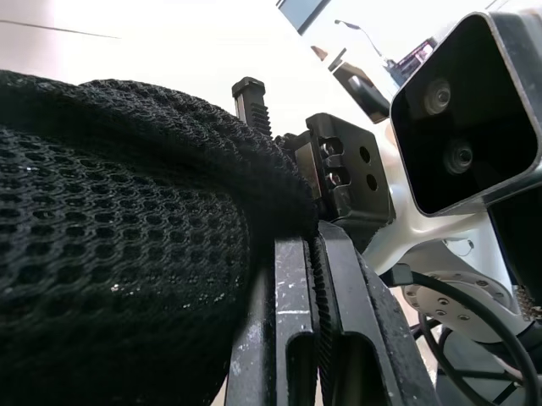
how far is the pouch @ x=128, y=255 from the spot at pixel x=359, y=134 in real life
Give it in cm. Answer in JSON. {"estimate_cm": 10.0}
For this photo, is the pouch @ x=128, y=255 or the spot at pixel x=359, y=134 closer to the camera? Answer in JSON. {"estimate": "pouch @ x=128, y=255"}
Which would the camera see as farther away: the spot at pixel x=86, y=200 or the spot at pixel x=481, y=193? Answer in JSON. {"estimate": "spot at pixel x=481, y=193"}
